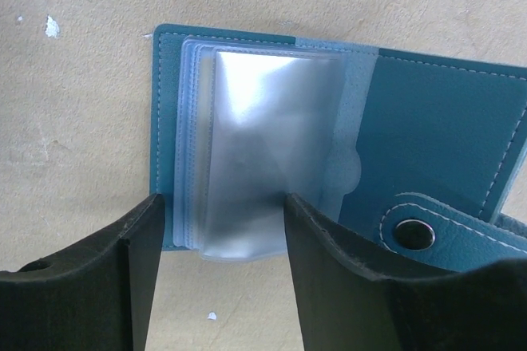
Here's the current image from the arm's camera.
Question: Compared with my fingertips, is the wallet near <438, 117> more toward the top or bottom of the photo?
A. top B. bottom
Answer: A

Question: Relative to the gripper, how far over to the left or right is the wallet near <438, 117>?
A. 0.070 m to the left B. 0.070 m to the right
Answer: B

